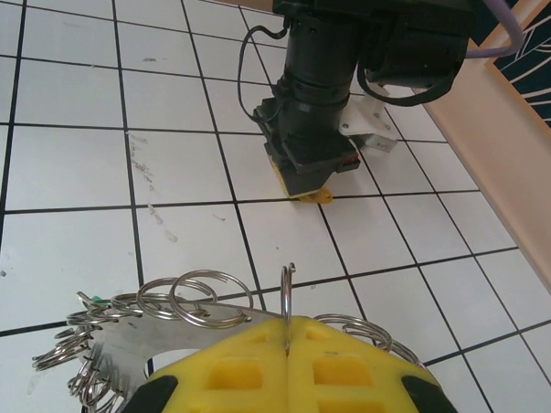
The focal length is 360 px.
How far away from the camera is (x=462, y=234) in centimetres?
47.6

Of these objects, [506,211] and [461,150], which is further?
[461,150]

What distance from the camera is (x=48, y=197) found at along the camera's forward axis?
312mm

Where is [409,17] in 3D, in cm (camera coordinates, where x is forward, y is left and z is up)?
(23.7, -8.9, 12.6)

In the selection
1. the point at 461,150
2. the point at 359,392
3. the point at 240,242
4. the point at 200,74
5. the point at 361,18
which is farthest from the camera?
the point at 461,150

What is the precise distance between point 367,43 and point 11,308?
319mm

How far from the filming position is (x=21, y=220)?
0.29 meters

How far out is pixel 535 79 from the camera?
1.687 ft

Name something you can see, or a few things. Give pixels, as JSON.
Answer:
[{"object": "keyring", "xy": [191, 298]}]

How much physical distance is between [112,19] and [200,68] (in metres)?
0.13

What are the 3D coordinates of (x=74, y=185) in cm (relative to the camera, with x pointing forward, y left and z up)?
(32.7, 18.2, 1.9)

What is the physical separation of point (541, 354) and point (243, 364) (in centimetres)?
47.5

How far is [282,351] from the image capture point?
72 millimetres

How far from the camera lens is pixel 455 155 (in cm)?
58.3

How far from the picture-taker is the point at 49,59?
1.319ft

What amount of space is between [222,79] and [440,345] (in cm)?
41.6

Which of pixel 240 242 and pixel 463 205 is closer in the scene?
pixel 240 242

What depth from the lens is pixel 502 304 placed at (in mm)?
430
